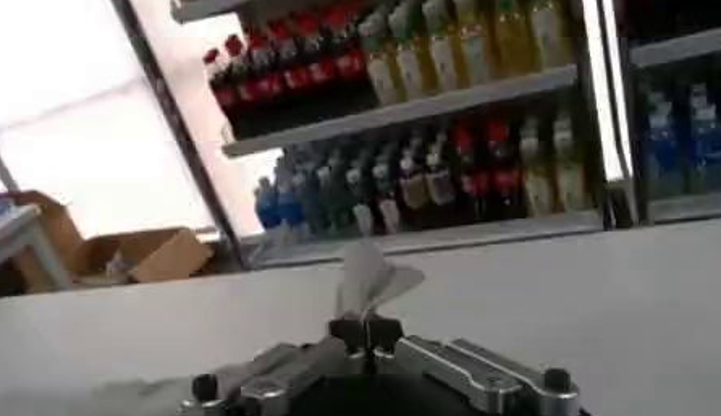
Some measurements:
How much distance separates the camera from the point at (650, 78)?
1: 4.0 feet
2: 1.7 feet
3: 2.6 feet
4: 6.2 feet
1
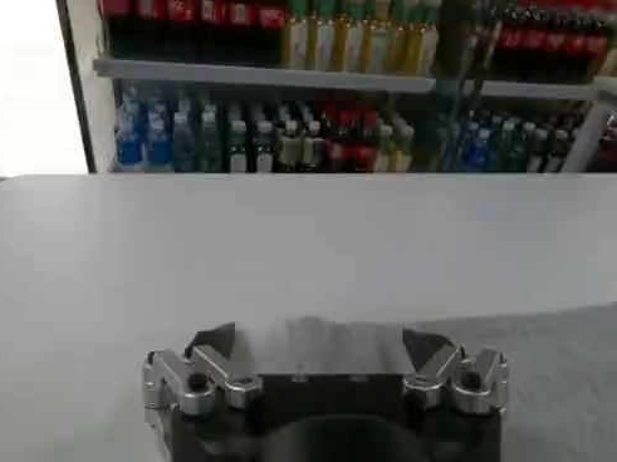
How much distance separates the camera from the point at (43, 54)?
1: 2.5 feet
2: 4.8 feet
2
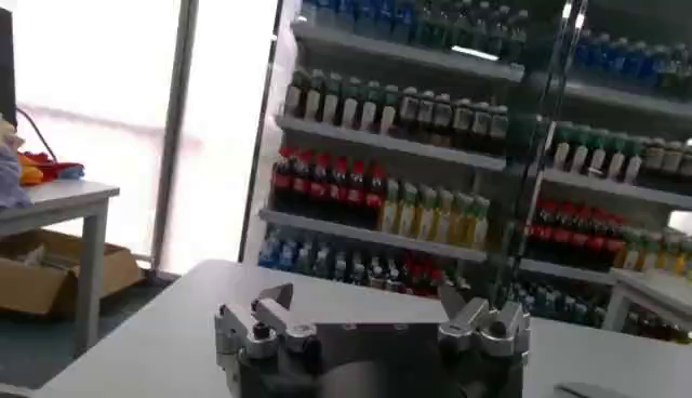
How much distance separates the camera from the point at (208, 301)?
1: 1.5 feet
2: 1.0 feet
1
